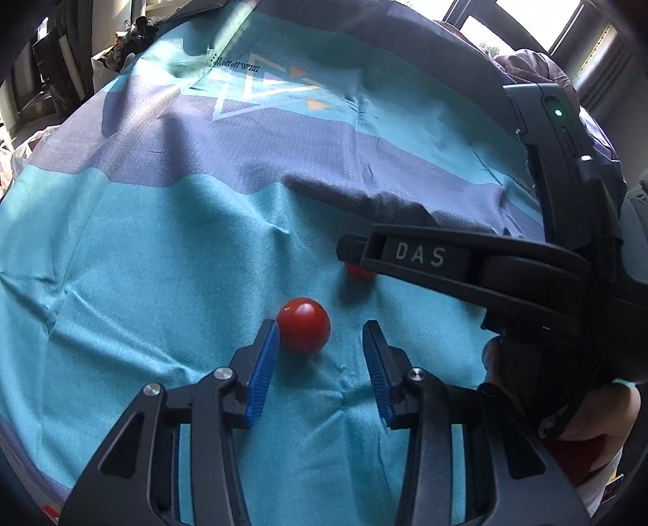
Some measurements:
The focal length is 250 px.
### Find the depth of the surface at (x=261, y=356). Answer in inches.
around 3.6 inches

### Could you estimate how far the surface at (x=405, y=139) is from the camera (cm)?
around 29.8 centimeters

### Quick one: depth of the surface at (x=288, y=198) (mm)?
around 164 millimeters

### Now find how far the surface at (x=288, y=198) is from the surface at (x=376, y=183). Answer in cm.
around 7.8 centimeters

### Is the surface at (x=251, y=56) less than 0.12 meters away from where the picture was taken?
no

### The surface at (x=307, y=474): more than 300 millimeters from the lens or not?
no

